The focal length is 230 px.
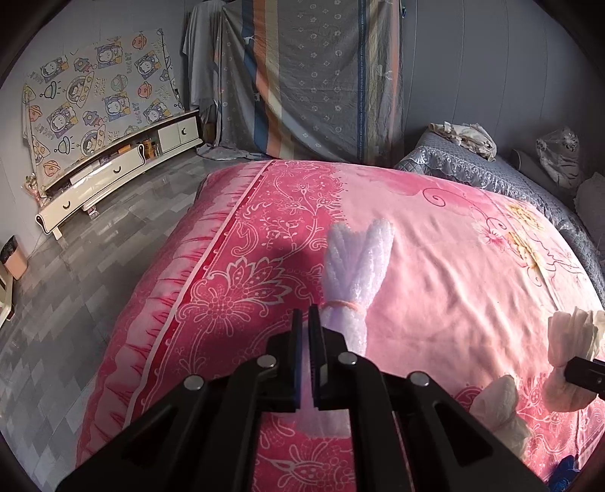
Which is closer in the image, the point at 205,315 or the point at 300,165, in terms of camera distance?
the point at 205,315

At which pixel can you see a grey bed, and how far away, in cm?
[491, 166], 90.6 cm

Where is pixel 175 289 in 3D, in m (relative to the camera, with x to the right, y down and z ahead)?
(-0.109, 0.028, 0.176)

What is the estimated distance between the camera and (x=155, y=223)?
48.90 inches

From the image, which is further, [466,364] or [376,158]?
[376,158]

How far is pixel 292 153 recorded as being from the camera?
1791 millimetres

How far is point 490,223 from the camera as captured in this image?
0.265 m

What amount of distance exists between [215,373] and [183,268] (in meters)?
0.106

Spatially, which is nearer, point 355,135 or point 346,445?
point 346,445

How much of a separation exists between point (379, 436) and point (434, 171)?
1.198 metres

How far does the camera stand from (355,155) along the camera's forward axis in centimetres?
156.6

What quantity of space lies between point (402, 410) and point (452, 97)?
84.42 inches

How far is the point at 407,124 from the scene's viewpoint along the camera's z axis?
161.2cm

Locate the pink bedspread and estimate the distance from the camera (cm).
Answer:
(453,242), 23.2 cm

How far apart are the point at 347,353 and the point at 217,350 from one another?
100mm

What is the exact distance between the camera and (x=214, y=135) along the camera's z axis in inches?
81.60

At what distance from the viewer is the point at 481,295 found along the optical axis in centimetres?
17.7

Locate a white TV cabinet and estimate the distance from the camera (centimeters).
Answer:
[117,166], 145.8 centimeters

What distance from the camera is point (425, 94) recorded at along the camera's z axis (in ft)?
4.462

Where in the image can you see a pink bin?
(14, 257)

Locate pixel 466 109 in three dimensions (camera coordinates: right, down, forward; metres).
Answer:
(1.324, -1.203, 1.247)
